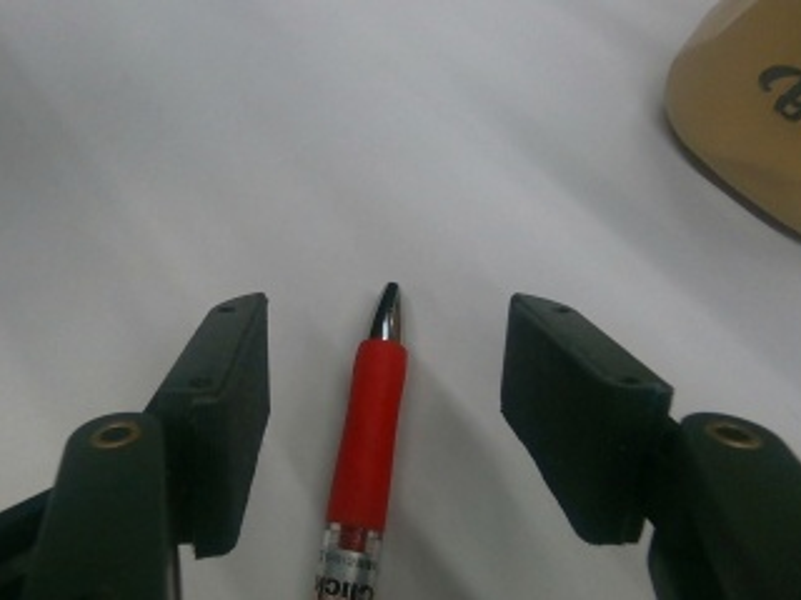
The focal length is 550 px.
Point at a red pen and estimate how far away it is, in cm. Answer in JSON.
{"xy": [349, 568], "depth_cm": 10.0}
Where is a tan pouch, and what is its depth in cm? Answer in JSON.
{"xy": [764, 68], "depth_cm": 12.0}
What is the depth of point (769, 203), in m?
0.134
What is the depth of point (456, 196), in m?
0.147
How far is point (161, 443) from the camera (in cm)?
6.1
